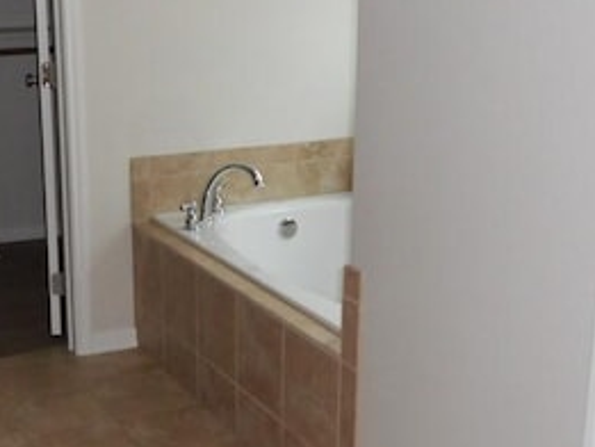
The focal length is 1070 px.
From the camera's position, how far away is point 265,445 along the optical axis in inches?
123

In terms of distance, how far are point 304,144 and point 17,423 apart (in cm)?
152

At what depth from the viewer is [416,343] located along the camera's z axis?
2359mm

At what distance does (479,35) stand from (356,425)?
1023 millimetres

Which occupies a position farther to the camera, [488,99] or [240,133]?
[240,133]

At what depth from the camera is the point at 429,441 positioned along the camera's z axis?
2345 millimetres

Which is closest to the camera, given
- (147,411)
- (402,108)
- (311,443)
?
(402,108)

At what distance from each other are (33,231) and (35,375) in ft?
5.99

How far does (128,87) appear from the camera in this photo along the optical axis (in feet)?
12.4

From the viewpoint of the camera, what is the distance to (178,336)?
367 cm

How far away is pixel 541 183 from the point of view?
197 centimetres

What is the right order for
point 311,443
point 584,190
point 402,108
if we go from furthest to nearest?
point 311,443 → point 402,108 → point 584,190

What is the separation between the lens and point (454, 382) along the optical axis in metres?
2.24

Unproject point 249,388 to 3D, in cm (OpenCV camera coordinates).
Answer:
(-14, 49, 318)

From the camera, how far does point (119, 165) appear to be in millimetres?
3833

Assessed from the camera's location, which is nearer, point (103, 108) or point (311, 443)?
point (311, 443)

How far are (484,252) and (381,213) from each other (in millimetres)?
350

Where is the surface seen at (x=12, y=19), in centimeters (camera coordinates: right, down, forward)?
(-138, -99, 514)

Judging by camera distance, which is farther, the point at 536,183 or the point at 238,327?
the point at 238,327

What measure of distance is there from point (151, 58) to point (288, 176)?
706mm

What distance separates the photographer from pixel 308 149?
13.6ft

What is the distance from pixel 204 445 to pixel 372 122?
1.31m

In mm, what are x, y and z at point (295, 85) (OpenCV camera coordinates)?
(-13, -515, 4067)
